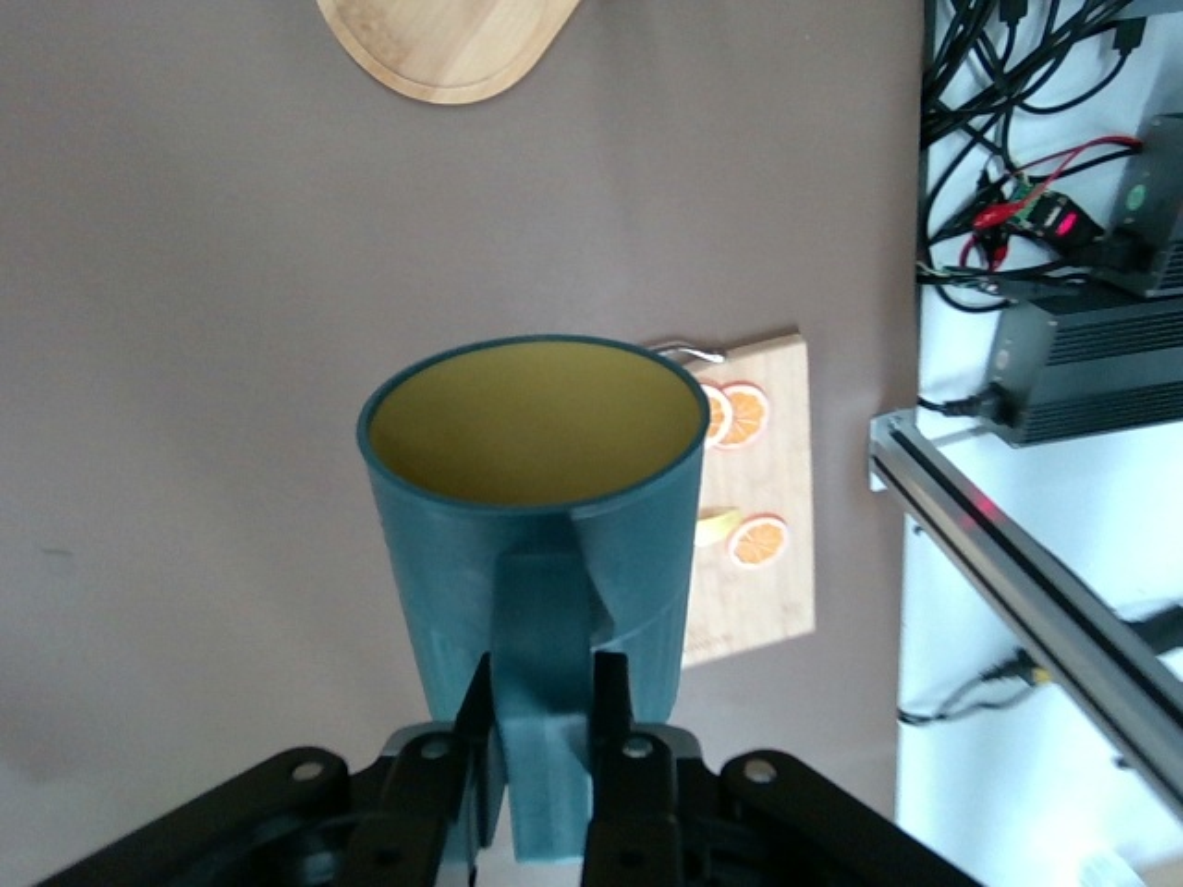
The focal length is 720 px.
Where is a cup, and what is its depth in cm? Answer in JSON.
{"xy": [536, 461], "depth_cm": 19.9}
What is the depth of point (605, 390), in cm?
19.5
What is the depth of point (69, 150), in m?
0.400
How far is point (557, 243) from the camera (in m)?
0.479
